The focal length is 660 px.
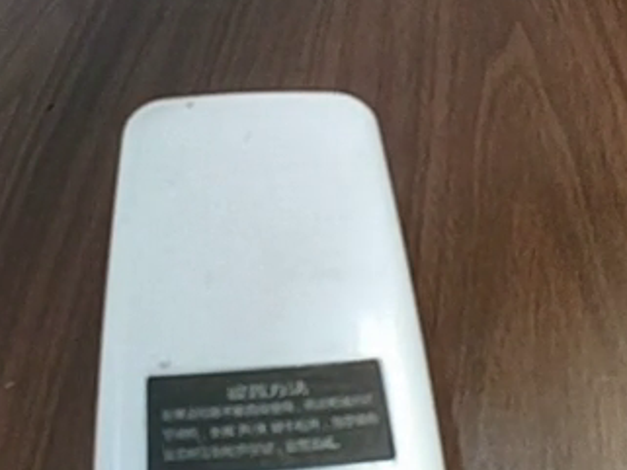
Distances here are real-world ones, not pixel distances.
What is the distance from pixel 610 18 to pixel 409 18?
6.4cm

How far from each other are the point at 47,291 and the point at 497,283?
11.9cm

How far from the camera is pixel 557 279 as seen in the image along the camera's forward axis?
13.6 centimetres

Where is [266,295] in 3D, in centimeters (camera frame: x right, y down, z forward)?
(-0.8, 1.0, 10.7)

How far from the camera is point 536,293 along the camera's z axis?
5.33 inches

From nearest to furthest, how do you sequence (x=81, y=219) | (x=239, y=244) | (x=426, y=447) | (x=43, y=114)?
(x=426, y=447)
(x=239, y=244)
(x=81, y=219)
(x=43, y=114)

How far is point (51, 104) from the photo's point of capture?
0.754 ft

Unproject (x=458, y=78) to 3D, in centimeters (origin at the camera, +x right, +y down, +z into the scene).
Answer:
(4.1, -4.5, 18.2)

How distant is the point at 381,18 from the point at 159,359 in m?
0.149

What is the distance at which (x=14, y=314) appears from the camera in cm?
17.0

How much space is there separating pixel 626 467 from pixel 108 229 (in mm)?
144

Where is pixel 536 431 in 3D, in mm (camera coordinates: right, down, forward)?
(43, 37, 118)

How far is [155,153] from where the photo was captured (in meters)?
0.125

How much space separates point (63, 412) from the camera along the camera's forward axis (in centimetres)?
14.7

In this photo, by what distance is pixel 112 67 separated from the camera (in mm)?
233

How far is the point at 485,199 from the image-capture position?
15.4 cm

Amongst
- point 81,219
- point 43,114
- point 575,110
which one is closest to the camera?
point 575,110

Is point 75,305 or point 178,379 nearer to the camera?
point 178,379

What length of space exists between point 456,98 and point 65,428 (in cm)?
13.3

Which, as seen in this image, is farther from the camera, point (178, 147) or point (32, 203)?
point (32, 203)

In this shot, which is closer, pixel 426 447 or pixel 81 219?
pixel 426 447

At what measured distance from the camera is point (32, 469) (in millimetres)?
139

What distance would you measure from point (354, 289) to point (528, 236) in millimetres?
57
